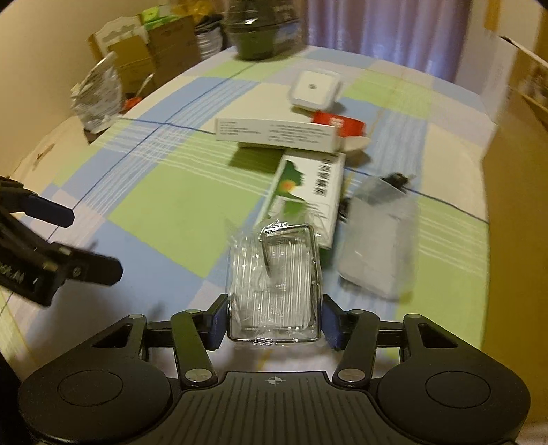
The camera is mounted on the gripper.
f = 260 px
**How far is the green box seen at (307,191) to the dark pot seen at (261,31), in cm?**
It's about 43.1 cm.

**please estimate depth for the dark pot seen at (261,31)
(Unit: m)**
Roughly 0.431 m from the viewpoint.

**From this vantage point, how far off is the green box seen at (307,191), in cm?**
21.0 cm or so.

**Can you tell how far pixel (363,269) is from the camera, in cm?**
Approximately 19.7 cm.

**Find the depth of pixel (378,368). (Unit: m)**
Depth: 0.147 m.

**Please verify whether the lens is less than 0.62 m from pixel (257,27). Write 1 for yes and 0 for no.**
1

